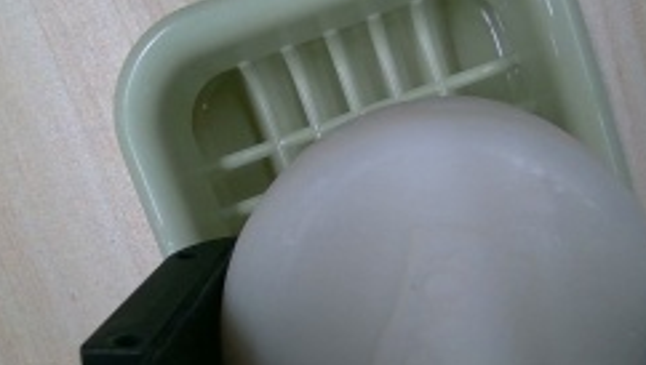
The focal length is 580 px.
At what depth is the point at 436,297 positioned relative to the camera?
69 mm

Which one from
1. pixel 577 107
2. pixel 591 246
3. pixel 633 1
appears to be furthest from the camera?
pixel 633 1

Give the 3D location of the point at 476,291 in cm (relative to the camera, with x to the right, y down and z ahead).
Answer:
(1.9, 1.3, 6.8)

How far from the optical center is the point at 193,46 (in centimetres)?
10.4

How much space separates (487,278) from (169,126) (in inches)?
2.56

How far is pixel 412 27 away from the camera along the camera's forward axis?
0.121m

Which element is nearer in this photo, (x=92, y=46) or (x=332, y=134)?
(x=332, y=134)

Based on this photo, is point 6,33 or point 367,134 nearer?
point 367,134

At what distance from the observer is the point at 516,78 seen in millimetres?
119

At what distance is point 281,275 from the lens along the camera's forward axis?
0.072m

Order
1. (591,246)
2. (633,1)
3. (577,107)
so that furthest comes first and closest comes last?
(633,1)
(577,107)
(591,246)

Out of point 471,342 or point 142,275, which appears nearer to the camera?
point 471,342

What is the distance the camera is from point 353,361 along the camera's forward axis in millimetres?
71

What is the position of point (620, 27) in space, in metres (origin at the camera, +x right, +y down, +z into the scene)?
(0.068, -0.035, 0.129)

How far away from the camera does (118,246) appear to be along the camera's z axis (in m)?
0.143

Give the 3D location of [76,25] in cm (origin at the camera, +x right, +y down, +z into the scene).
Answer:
(-5.5, -3.5, 13.9)

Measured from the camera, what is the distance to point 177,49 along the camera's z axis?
10.4 cm

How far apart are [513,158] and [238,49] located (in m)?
0.058

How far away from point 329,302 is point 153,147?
51 mm

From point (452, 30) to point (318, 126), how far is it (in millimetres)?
37

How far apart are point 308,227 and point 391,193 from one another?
0.43 inches

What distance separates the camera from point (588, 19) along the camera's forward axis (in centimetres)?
12.9

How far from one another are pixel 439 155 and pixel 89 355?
0.150 feet
